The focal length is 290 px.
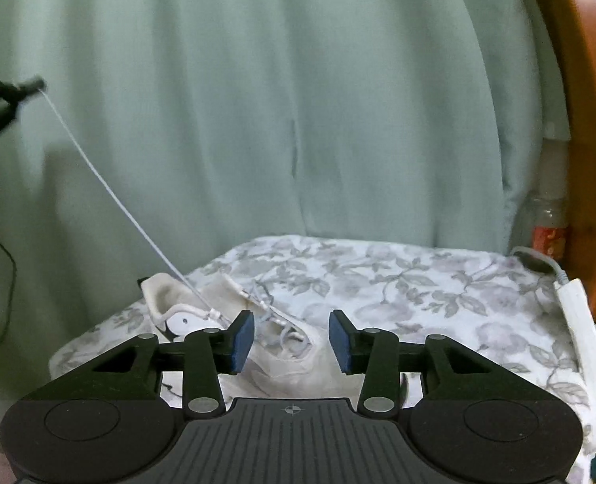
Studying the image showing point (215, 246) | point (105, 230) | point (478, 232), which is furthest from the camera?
point (215, 246)

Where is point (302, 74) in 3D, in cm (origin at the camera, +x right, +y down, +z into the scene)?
(1.0, -30.9, 48.6)

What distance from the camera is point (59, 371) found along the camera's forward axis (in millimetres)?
289

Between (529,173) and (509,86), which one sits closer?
(509,86)

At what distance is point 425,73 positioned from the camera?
0.369 metres

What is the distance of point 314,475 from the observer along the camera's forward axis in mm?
35

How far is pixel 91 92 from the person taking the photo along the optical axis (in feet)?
1.323

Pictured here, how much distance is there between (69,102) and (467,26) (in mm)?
661

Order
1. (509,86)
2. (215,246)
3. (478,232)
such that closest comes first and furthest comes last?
(509,86) → (478,232) → (215,246)

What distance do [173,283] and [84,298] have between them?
13.31 inches

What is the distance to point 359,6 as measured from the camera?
0.369 meters

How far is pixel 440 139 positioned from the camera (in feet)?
1.318

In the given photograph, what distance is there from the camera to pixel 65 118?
0.381 m

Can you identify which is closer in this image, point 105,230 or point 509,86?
point 509,86

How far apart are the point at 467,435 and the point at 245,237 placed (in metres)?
0.681

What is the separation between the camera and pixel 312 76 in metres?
0.471

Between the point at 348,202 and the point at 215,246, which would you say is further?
the point at 215,246

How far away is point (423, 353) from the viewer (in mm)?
86

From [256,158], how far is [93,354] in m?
0.477

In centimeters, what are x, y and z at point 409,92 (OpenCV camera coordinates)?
(17.9, -24.0, 40.7)

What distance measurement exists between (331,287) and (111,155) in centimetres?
46.2

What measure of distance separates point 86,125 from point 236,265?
16.08 inches

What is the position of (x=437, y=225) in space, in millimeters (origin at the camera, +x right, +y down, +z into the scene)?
(242, -29, 474)
